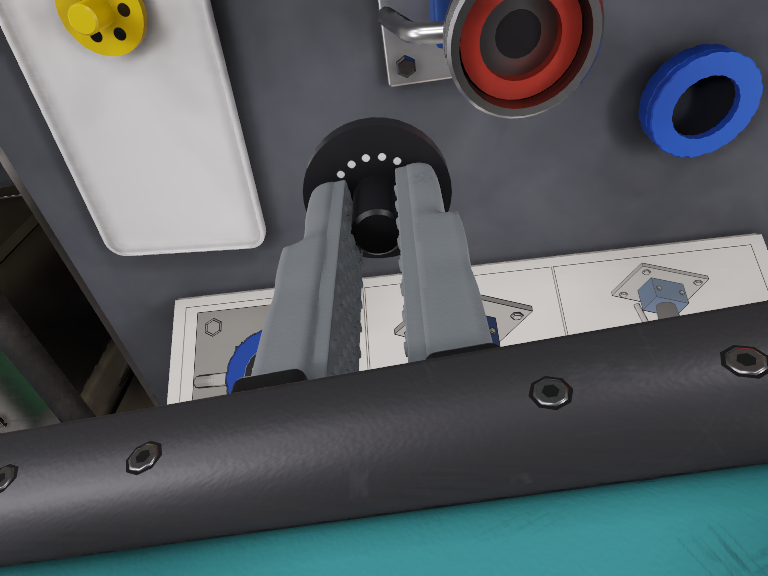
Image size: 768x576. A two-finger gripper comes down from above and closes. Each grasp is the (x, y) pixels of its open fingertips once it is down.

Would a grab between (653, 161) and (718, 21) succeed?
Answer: Yes

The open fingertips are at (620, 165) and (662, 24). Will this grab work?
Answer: No

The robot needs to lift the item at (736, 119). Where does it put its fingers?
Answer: [[640, 157], [754, 32]]

